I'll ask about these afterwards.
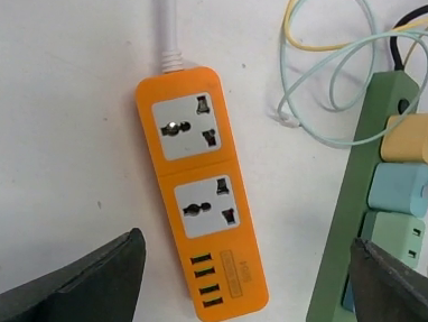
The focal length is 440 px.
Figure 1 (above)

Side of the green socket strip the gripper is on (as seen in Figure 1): left
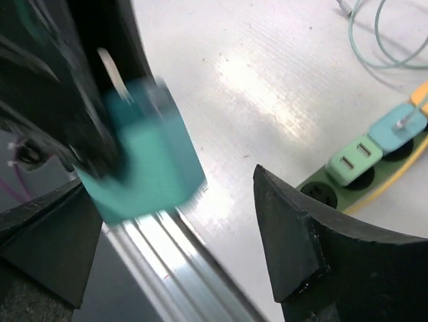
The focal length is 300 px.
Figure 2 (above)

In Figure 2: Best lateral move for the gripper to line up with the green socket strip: right.
